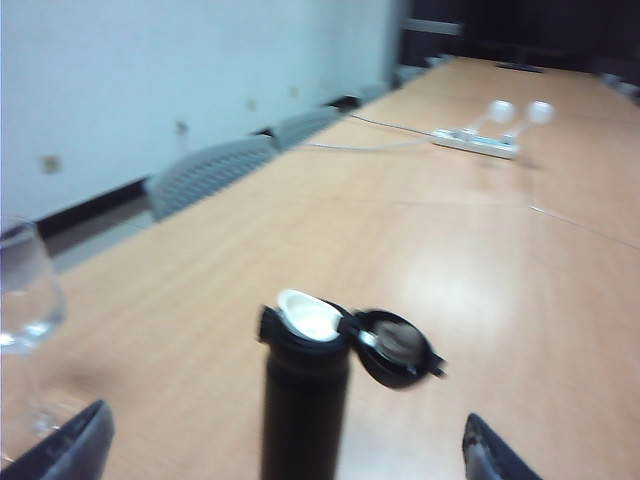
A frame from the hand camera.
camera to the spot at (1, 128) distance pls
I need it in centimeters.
200.1 centimeters.
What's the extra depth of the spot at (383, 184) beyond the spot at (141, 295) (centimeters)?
53.2 centimeters.
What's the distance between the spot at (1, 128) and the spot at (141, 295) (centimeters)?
185.5 centimeters.
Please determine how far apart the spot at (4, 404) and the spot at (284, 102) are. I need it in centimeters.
427.0 centimeters.
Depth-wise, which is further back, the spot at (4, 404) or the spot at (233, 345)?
The spot at (233, 345).
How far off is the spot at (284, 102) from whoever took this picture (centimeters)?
446.5 centimeters.
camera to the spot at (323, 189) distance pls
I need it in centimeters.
112.9 centimeters.
